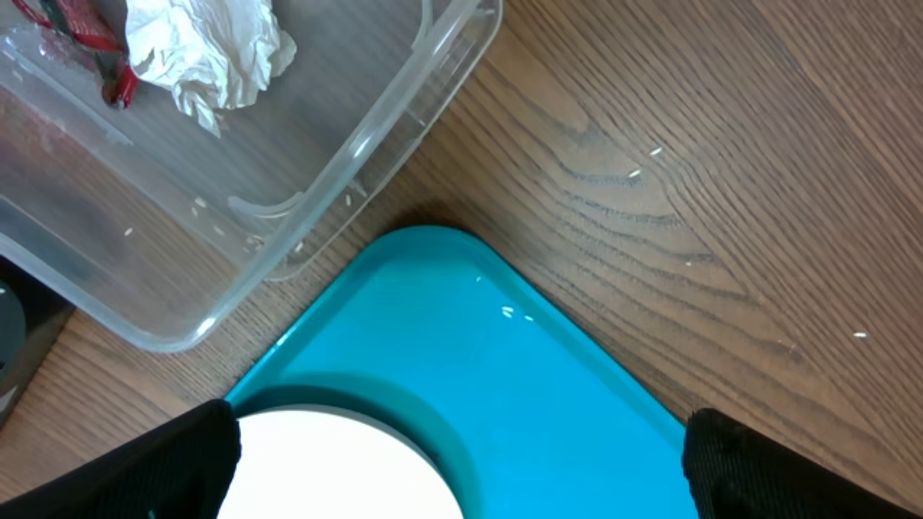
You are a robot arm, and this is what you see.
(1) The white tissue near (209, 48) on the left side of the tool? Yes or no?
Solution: yes
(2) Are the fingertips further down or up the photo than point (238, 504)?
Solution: up
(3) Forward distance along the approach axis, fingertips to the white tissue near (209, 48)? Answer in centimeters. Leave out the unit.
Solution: 13.4
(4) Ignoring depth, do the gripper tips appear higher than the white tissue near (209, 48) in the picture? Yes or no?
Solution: no
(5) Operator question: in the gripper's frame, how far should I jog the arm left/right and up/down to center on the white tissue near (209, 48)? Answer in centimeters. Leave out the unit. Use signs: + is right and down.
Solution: (-10.2, -6.7)
